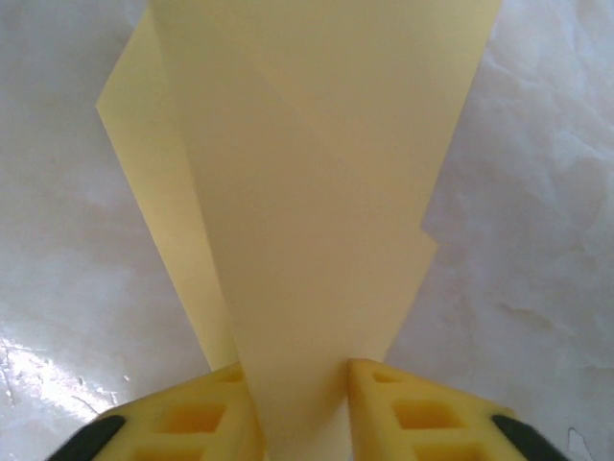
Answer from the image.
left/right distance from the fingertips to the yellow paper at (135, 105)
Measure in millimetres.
Left: 48 mm.
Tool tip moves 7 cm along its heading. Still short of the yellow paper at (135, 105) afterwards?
No.
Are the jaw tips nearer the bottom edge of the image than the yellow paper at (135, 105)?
Yes.
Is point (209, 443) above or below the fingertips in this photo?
Below.
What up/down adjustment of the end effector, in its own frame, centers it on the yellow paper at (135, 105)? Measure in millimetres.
Up: 60 mm.
